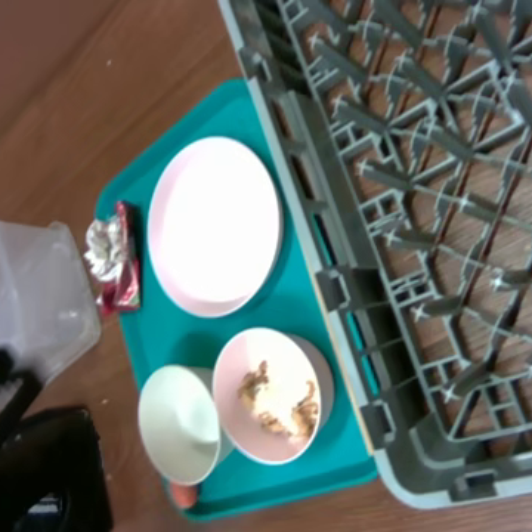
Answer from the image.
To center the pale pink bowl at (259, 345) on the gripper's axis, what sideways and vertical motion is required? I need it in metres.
The alignment correction needed for the pale pink bowl at (259, 345) in the tool frame is 0.065 metres to the left and 0.191 metres down.
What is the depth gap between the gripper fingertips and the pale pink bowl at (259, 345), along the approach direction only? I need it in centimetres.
31.4 centimetres or so.
